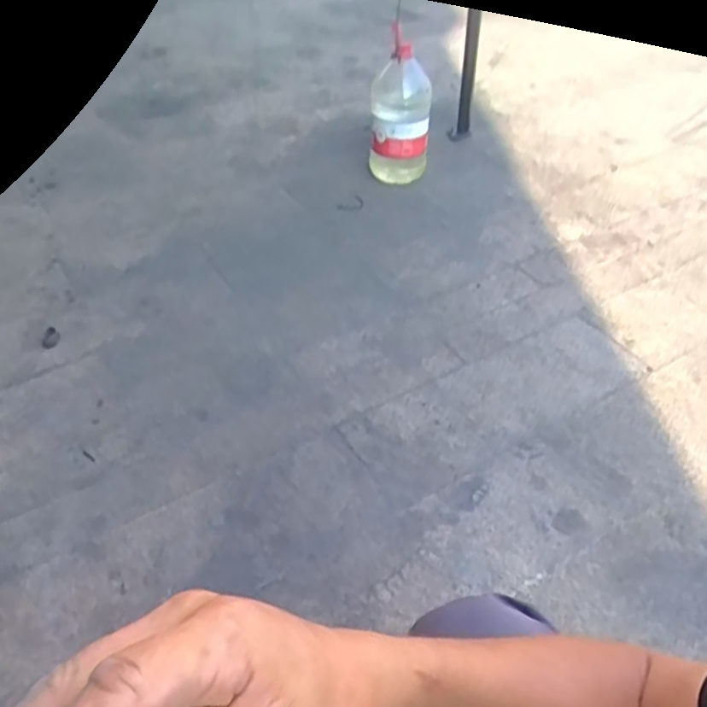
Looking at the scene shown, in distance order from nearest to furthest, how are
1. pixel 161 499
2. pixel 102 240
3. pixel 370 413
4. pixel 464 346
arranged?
pixel 161 499, pixel 370 413, pixel 464 346, pixel 102 240

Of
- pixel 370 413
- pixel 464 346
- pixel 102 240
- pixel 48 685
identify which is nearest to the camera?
pixel 48 685

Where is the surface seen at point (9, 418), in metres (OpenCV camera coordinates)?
(-0.586, 0.111, 1.103)

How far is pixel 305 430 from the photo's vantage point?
3.528ft

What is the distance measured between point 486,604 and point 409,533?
384 mm

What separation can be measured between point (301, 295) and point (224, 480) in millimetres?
420

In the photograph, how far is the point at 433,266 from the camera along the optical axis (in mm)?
1373

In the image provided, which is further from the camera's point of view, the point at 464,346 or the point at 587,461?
the point at 464,346

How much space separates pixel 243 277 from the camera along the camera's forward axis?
1.339 metres

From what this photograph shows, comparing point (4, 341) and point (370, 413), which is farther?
point (4, 341)

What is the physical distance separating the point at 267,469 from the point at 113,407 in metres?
0.305

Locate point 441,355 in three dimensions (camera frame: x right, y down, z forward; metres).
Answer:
(0.164, 0.004, 1.200)

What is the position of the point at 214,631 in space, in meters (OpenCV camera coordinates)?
(-0.042, 0.084, 0.195)

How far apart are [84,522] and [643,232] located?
4.207 feet

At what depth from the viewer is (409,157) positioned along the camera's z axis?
1543 millimetres

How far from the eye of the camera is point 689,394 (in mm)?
1155

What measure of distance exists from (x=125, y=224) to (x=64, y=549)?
814 mm

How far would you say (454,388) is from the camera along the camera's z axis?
113.5cm

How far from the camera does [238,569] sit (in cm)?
92.9

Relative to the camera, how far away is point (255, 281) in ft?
4.356

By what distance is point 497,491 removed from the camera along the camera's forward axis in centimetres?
100.3

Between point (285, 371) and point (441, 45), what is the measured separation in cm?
177.3
